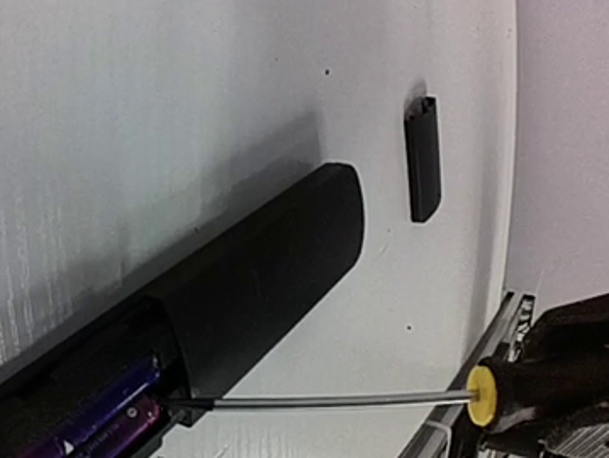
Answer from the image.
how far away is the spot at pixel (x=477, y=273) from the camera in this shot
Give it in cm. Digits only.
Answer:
47.4
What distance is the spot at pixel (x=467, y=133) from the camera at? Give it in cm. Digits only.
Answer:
38.2
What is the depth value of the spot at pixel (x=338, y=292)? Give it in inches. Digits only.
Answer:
8.8
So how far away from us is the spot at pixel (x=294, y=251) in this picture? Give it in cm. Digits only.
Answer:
16.2
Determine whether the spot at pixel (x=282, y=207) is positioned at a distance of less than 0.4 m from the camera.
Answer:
Yes
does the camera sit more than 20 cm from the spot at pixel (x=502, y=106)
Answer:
Yes
